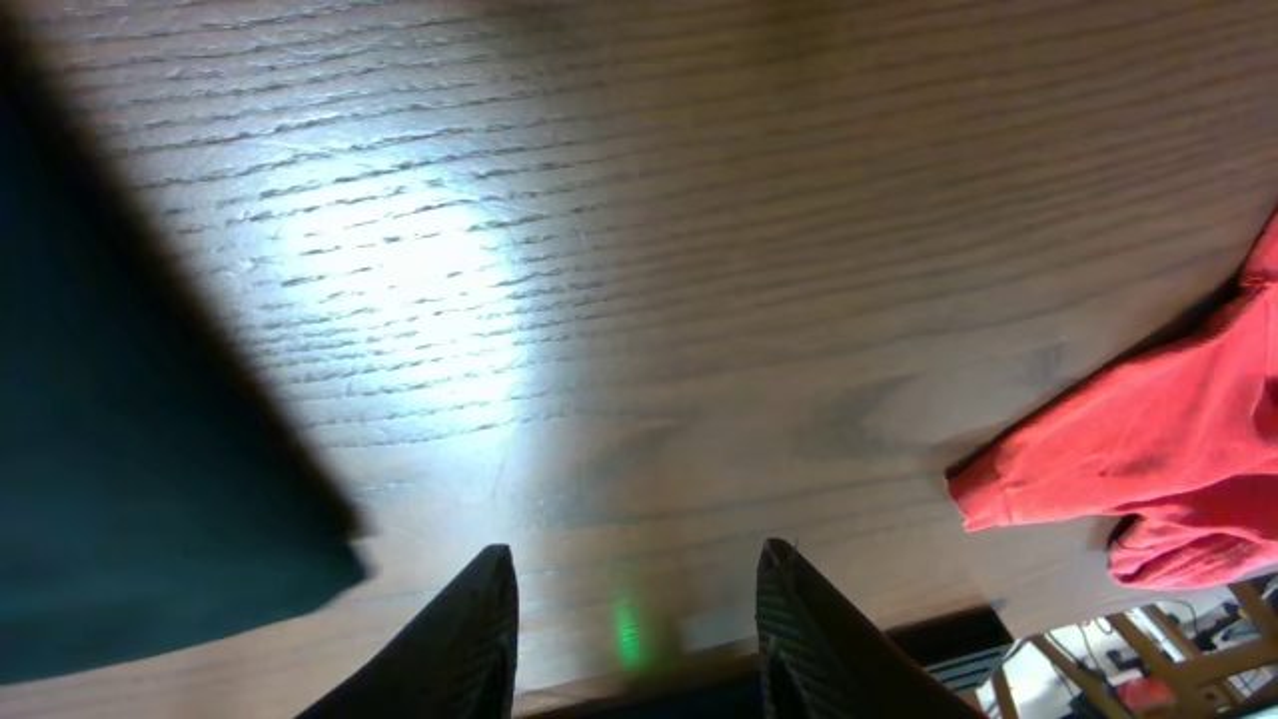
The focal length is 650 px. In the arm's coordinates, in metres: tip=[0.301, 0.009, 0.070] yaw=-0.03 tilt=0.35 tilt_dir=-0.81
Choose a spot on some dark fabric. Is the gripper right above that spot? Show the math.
Dark fabric: at (174, 526)
Spot straight below the gripper: (548, 292)
Gap right in the picture ≈ -0.111 m
Gap up in the picture ≈ -0.064 m
Picture right, in the arm's axes = (cos(yaw), sin(yaw)) = (cos(-0.03), sin(-0.03)) = (1.000, -0.030)
Picture up, in the arm's axes = (-sin(yaw), cos(yaw)) = (0.030, 1.000)
Move = gap right · picture right + gap up · picture up = -0.111 · (1.000, -0.030) + (-0.064) · (0.030, 1.000) = (-0.113, -0.061) m
New position = tip + move = (0.301, 0.009) + (-0.113, -0.061) = (0.188, -0.052) m
Length of the move = √((-0.113)² + (-0.061)²) = 0.128 m
Lined up (within 0.02 m)? 0.128 ≥ 0.02, so no
